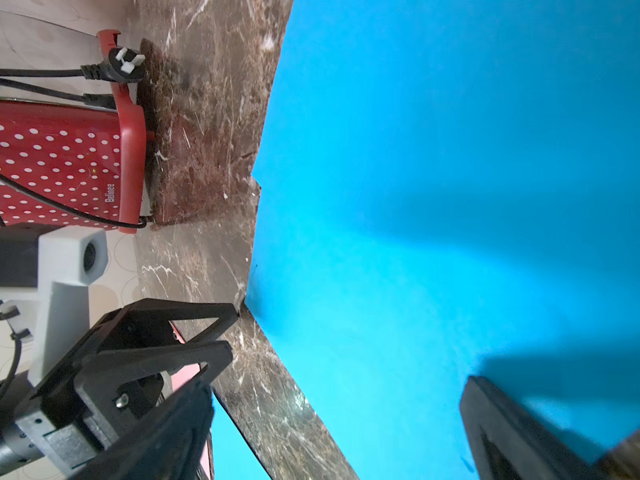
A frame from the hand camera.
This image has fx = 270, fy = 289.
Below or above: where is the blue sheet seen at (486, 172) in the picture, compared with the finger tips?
Above.

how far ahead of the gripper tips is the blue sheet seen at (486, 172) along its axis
24 millimeters.

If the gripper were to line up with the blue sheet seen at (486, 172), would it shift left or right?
Right.

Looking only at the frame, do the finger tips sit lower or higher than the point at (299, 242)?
Lower.

